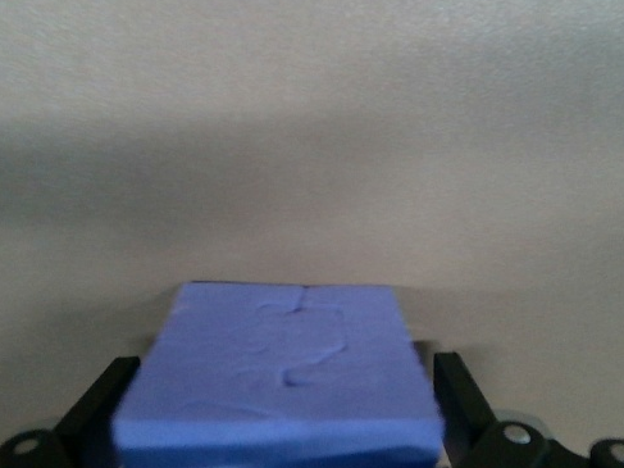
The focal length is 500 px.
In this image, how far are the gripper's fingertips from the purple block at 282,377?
5.7 cm

